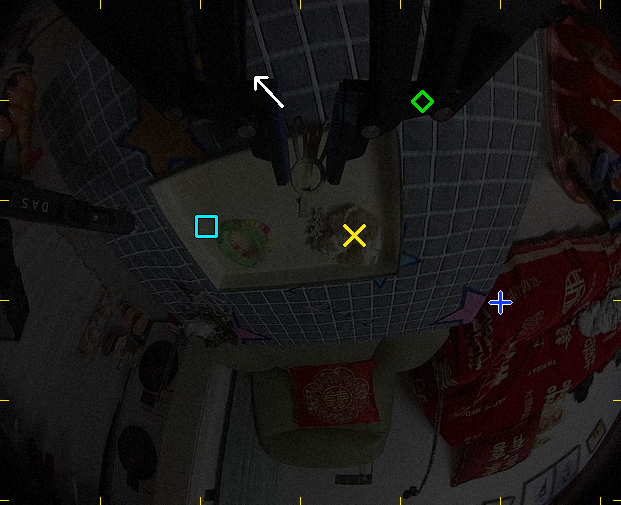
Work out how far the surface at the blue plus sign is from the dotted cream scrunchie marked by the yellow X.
Around 101.0 cm.
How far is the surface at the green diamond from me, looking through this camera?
It's 6.3 cm away.
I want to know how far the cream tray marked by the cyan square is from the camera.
Somewhere near 32.6 cm.
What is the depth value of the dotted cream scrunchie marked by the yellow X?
Around 26.5 cm.
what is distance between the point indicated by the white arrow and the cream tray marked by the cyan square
21.6 cm
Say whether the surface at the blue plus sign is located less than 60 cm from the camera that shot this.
no
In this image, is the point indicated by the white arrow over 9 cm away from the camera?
yes
